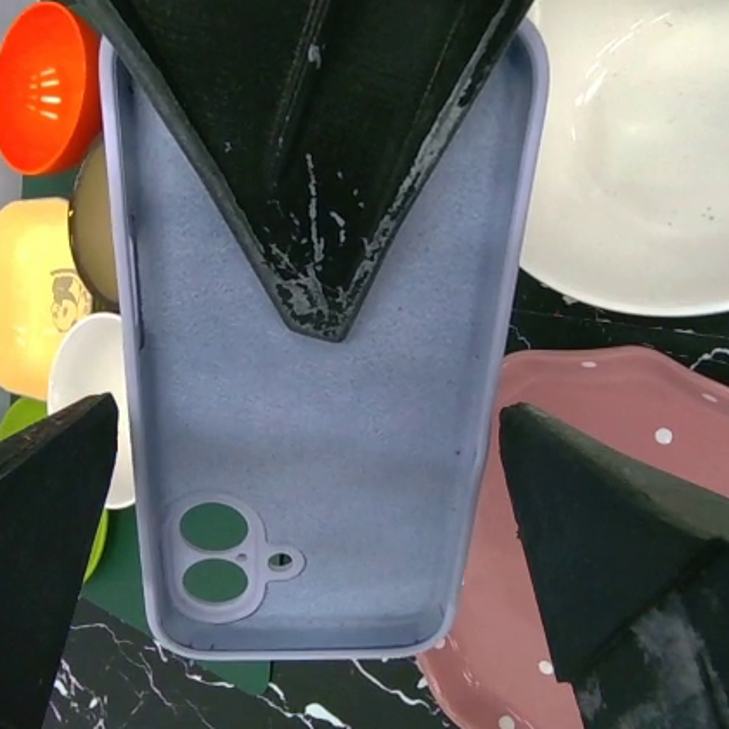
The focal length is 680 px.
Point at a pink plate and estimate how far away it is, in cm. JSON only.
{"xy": [676, 419], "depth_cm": 26.6}
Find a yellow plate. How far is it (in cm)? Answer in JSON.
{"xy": [37, 295], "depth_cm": 52.9}
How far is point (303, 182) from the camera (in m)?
0.114
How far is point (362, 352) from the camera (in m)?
0.138
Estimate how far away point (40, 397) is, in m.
0.483
